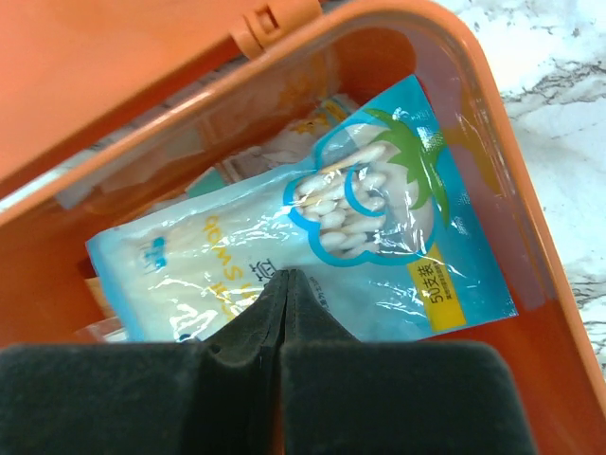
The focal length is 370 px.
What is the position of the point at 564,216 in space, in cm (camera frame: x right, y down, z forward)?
(14.1, -0.7, 20.0)

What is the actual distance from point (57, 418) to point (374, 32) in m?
0.095

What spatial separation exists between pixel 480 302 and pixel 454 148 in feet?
0.178

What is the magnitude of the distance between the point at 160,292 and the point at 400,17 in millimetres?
136

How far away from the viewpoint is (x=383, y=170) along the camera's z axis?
13.1cm

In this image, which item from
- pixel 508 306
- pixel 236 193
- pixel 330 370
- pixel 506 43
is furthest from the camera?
pixel 506 43

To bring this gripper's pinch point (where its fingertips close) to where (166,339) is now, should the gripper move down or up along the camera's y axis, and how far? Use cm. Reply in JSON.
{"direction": "down", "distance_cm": 2.9}

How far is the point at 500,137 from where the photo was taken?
0.267ft

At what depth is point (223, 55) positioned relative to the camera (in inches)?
3.51

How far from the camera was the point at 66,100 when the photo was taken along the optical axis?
0.338 feet

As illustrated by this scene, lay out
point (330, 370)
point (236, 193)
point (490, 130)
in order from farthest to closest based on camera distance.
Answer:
point (236, 193)
point (490, 130)
point (330, 370)

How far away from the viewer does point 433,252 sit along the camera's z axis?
0.131 metres

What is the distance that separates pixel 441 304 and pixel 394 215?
36 mm

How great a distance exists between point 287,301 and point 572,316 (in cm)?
7.2

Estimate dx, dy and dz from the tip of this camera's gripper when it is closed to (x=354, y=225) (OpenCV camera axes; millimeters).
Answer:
(24, -21, -15)

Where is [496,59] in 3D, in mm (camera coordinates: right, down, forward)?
(96, -85, 185)

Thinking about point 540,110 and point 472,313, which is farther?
point 540,110

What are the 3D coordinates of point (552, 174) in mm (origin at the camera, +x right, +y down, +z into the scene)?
(131, -29, 195)

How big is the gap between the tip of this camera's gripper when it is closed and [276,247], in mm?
15

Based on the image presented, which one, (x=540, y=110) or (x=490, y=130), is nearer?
(x=490, y=130)

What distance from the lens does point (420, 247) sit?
0.132 m

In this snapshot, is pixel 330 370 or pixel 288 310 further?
pixel 288 310

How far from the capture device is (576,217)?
0.654ft

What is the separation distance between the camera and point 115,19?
0.673 feet

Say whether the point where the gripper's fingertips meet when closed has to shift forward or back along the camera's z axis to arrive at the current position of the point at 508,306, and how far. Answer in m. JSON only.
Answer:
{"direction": "back", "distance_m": 0.022}

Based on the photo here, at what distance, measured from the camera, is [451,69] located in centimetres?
9.2

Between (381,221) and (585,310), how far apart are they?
0.164 metres
